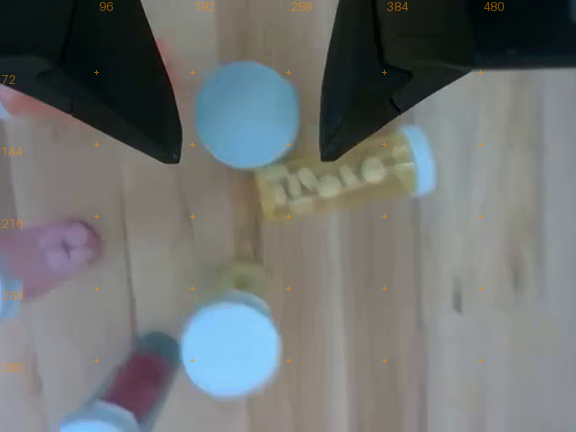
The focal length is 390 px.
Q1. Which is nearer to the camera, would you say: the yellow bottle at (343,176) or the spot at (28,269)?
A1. the spot at (28,269)

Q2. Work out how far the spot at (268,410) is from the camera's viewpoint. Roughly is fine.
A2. 17 centimeters

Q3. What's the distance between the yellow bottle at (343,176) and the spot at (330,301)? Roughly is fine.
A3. 5 centimeters

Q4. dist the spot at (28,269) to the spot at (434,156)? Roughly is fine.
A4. 15 centimeters

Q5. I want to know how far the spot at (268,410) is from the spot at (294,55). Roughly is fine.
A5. 15 centimeters

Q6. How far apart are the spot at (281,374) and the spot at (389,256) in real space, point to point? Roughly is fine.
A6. 7 centimeters

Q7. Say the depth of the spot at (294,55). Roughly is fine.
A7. 15 centimeters

